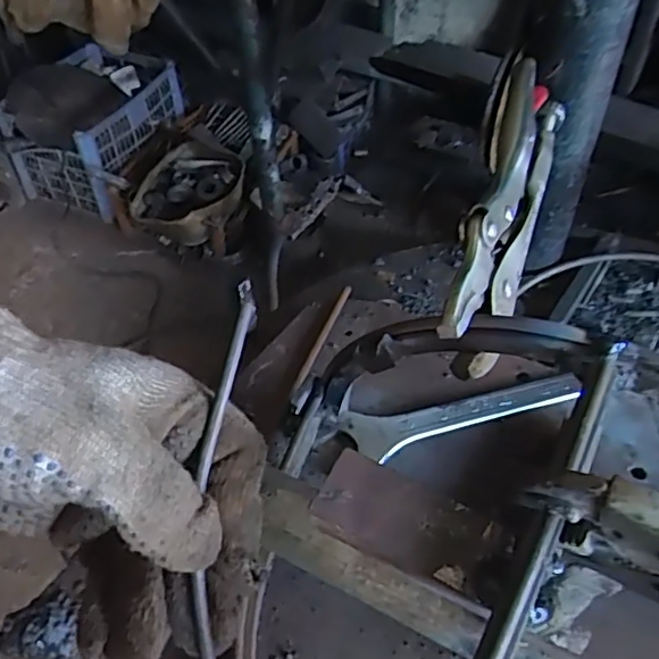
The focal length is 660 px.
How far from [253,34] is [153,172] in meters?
0.596

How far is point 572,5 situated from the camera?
35.1 centimetres

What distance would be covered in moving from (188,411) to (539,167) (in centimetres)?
21.7

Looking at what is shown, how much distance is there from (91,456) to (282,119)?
5.985ft

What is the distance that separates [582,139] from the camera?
404 mm

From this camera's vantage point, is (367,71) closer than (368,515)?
No

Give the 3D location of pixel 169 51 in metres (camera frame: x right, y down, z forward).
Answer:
(-0.463, -0.805, 1.911)

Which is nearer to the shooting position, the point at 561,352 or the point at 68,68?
the point at 561,352

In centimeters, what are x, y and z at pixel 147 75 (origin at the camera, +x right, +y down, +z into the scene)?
(-54.0, -75.2, 195.2)

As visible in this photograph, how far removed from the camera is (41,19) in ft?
4.110

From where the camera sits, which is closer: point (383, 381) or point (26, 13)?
point (383, 381)

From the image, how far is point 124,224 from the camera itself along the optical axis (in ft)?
5.869

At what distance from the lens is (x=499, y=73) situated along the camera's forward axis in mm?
390

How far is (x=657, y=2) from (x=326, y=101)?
153.1cm

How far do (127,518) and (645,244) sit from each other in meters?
0.425

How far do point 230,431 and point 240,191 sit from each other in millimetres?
1450

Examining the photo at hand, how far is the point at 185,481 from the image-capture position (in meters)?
0.228

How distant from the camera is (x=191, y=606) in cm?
23.4

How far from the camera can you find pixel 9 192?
6.129 ft

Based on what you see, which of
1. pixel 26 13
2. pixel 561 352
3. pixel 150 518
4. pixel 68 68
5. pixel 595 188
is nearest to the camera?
pixel 150 518

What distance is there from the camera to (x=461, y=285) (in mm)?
262

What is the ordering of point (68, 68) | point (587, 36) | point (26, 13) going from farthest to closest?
point (68, 68) → point (26, 13) → point (587, 36)

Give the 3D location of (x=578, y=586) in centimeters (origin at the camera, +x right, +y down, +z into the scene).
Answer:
(7.7, 8.0, 20.4)
